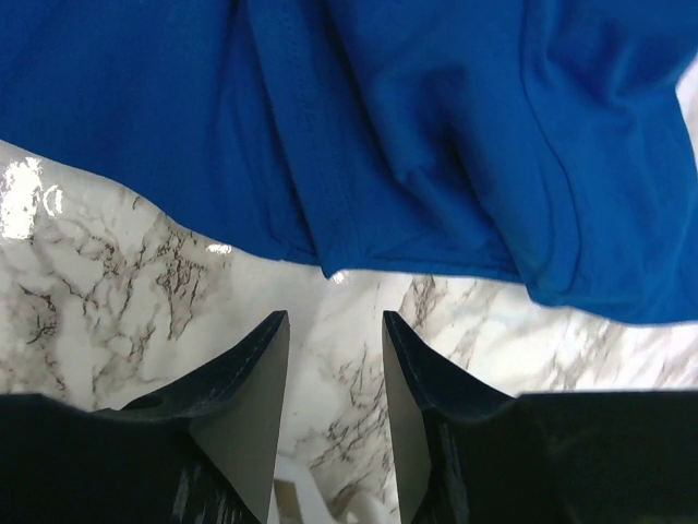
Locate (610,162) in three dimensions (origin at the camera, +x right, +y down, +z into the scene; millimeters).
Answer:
(110, -44, 181)

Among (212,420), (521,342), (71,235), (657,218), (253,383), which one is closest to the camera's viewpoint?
(212,420)

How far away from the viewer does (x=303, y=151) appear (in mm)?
164

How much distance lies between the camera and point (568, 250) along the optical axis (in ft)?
0.57

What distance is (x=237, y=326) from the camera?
0.20m

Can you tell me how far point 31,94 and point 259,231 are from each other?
0.09 metres

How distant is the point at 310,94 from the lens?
0.517ft

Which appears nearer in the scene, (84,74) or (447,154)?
(84,74)

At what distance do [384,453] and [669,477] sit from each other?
260 millimetres

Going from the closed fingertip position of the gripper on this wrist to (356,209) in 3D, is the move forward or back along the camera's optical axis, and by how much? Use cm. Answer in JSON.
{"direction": "forward", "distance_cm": 3.4}

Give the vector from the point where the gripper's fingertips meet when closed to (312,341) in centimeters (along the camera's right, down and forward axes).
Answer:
(-1.4, 1.9, 6.5)

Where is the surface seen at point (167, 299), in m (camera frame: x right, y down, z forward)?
(-0.079, 0.015, 0.183)

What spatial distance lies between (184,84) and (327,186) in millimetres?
63

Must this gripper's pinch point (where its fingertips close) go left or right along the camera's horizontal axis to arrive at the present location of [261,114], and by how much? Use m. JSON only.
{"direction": "left", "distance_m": 0.028}

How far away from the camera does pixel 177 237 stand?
173 mm

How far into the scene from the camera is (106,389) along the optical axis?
7.61 inches

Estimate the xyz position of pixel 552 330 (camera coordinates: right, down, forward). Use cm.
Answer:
(12.4, 4.1, 26.3)

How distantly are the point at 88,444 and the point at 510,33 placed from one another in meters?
0.16

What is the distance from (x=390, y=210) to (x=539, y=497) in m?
0.16

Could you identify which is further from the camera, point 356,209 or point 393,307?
point 393,307

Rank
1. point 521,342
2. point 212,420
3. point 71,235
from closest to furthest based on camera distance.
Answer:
point 212,420, point 71,235, point 521,342

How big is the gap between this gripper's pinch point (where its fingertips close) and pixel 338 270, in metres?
0.04

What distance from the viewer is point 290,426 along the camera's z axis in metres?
0.23

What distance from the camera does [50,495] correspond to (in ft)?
0.12

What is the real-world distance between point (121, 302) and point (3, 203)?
54 millimetres

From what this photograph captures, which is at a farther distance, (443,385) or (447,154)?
(447,154)

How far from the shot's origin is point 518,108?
0.15 meters
